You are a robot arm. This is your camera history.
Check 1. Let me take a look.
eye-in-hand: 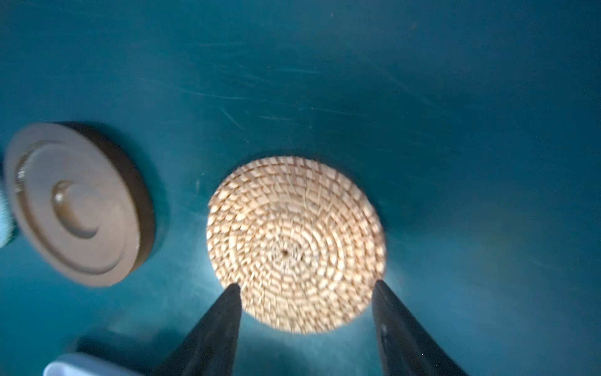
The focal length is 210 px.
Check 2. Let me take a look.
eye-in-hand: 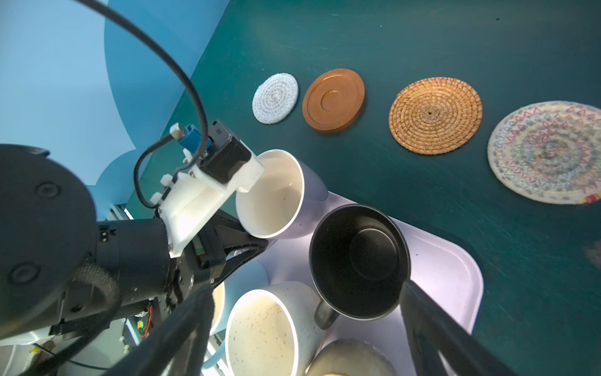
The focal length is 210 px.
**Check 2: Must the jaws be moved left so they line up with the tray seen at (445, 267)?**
Nope.

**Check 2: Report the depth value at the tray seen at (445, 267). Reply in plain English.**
The distance from the camera to the tray seen at (445, 267) is 9.3 inches.

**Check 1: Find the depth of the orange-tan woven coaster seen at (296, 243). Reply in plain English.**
The camera sees the orange-tan woven coaster seen at (296, 243) at a depth of 4.8 inches.

